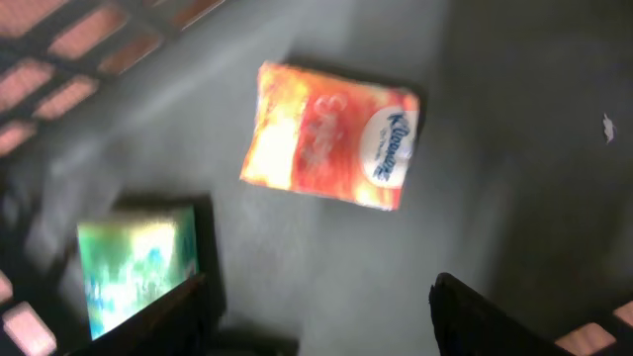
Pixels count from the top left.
A bar sliding in from the left side of the image would reach which one last, the green packet at pixel (136, 243) or the orange packet at pixel (330, 151)?
1) the orange packet
2) the green packet
1
To tow the green packet at pixel (136, 243) closer to the centre of the photo, which side of it should the rope be tied to, left or right?
1) right
2) left
1
